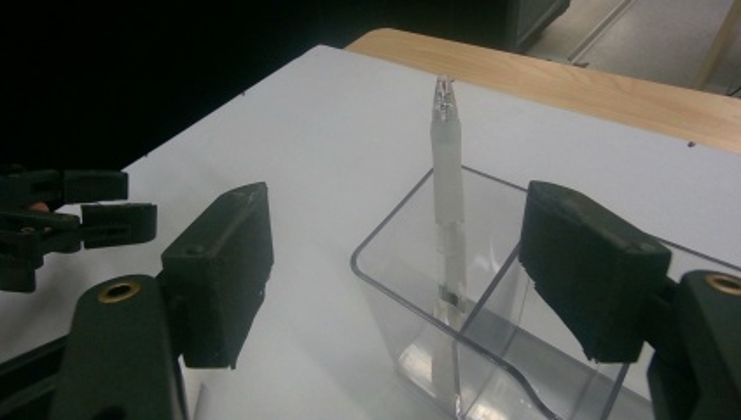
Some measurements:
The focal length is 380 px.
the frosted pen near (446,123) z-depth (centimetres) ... 13.9
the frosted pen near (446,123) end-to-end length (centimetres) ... 9.1
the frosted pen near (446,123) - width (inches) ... 0.4
